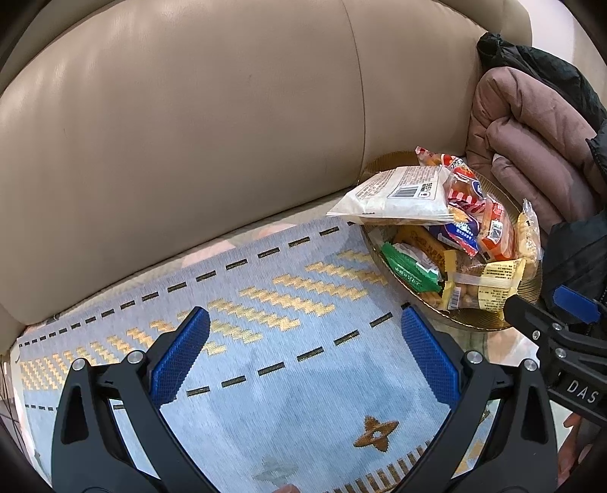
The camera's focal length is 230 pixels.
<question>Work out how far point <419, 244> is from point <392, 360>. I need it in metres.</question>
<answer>0.124 metres.</answer>
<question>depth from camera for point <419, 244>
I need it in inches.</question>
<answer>8.9 inches.</answer>
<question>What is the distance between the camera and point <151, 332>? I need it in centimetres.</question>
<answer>22.6 centimetres.</answer>
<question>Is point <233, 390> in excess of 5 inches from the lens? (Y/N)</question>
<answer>Y.</answer>
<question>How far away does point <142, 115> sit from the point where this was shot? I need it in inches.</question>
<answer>6.2 inches.</answer>
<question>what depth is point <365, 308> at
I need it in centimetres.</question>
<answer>24.3 centimetres.</answer>
